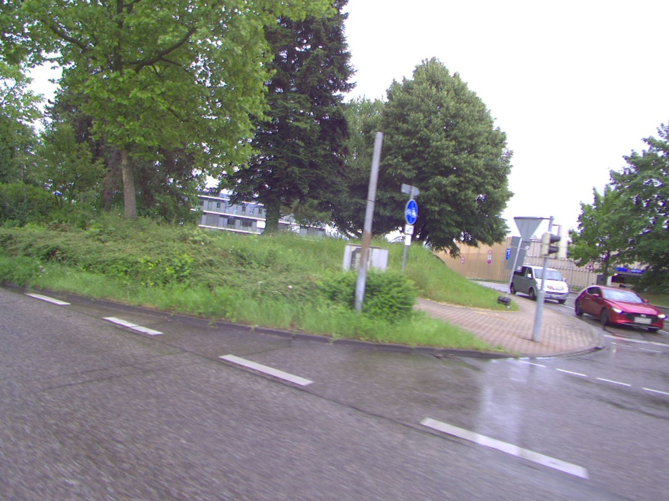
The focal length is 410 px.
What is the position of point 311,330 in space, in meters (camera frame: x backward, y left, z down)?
(-8.01, 0.45, 1.50)

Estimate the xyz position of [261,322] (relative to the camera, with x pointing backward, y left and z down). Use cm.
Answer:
(-799, 144, 136)

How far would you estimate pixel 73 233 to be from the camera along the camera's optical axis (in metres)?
11.2

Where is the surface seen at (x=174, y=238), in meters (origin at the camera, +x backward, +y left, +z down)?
(-10.74, 4.22, -0.32)

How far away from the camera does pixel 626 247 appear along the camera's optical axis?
136ft

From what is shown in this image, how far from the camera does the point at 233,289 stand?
830 cm

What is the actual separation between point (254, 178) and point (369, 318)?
695 inches

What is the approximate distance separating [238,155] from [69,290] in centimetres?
702

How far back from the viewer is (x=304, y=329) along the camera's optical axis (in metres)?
8.01

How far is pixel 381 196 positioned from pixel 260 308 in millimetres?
19430

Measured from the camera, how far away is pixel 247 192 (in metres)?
24.3

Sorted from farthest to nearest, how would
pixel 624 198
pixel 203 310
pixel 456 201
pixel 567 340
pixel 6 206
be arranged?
pixel 624 198 → pixel 456 201 → pixel 6 206 → pixel 567 340 → pixel 203 310

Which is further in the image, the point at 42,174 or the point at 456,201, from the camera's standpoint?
the point at 456,201

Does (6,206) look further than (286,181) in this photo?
No

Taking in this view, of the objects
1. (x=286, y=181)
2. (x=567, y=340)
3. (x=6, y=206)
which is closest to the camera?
(x=567, y=340)

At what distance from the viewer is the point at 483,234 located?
1160 inches

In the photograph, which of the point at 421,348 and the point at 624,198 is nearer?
the point at 421,348

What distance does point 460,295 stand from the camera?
55.3ft

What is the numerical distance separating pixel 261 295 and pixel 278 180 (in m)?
17.7

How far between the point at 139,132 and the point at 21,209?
576cm

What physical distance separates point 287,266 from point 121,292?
385 centimetres

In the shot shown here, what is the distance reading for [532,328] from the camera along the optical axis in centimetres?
1259

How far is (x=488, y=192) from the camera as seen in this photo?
88.7 ft
